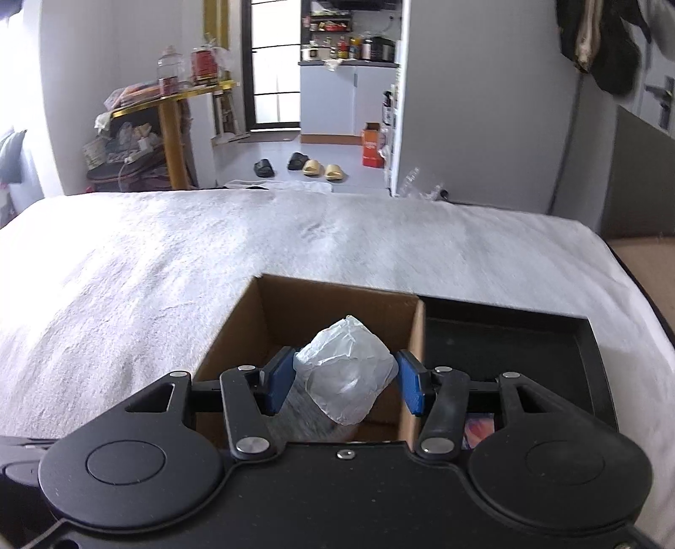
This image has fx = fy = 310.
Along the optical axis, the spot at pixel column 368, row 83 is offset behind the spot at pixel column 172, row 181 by 1.06 meters.
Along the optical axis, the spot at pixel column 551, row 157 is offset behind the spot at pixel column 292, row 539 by 1.22 meters.
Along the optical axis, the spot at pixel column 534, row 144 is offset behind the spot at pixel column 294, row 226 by 0.70 meters.
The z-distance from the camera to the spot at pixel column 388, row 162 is 1.70 meters.
